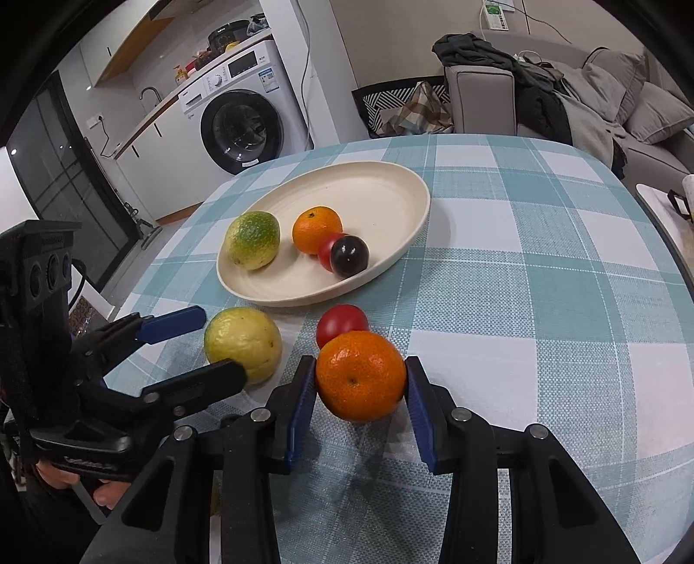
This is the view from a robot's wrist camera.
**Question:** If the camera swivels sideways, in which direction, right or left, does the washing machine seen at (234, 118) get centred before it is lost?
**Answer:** left

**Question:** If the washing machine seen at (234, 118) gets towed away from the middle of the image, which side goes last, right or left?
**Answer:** right

